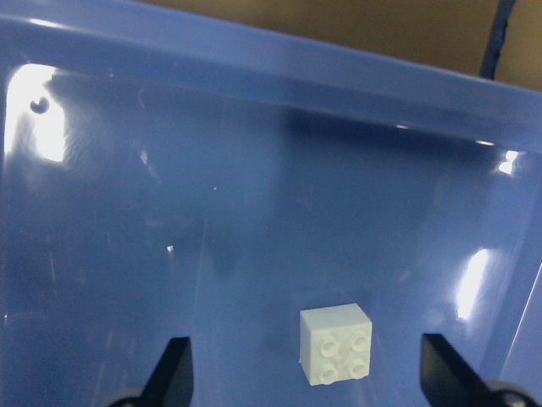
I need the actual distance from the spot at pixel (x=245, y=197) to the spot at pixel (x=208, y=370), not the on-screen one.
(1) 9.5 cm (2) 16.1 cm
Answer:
1
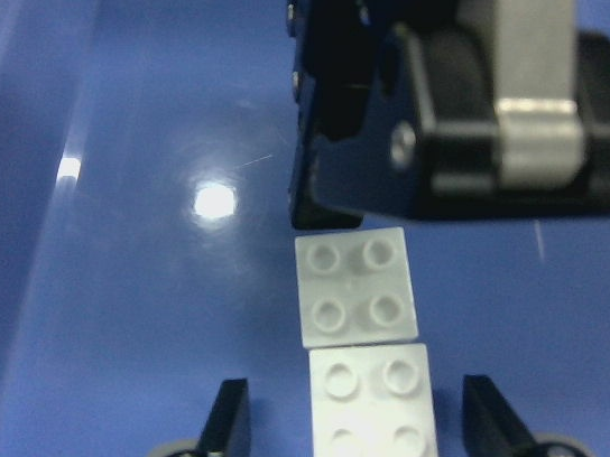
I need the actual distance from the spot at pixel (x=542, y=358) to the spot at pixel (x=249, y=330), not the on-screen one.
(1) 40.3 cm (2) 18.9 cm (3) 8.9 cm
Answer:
3
